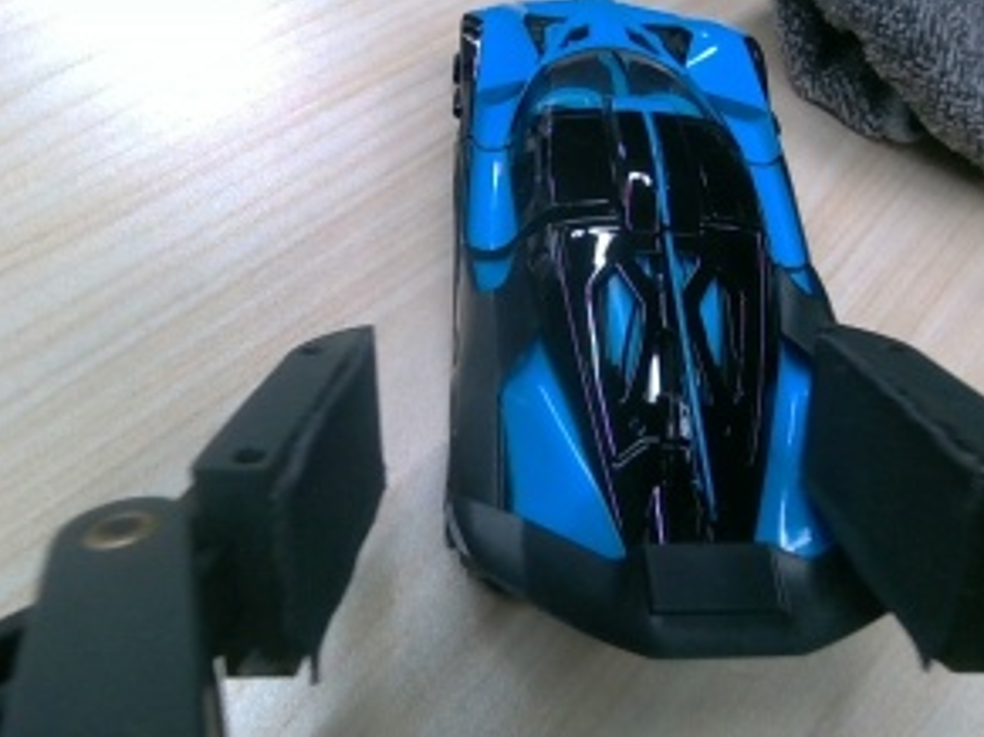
**Question:** Which way should a virtual pan shift the view, right or left, so that the blue toy car drifts toward the edge?
**Answer:** Left

**Question:** Suppose the right side of the image were blacked out. Would the part of the fluffy grey terry cloth near (921, 49) be hidden?
**Answer:** Yes

